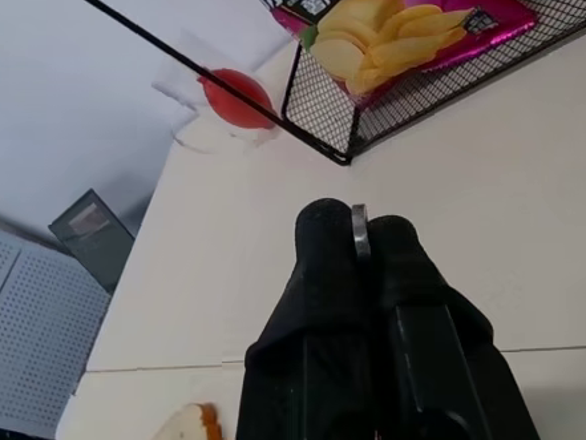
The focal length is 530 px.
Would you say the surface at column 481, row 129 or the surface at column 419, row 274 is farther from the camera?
surface at column 481, row 129

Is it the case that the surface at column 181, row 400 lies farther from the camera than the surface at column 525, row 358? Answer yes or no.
yes

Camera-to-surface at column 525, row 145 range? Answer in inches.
10.4

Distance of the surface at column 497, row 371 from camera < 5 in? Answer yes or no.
yes

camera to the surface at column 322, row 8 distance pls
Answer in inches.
11.9

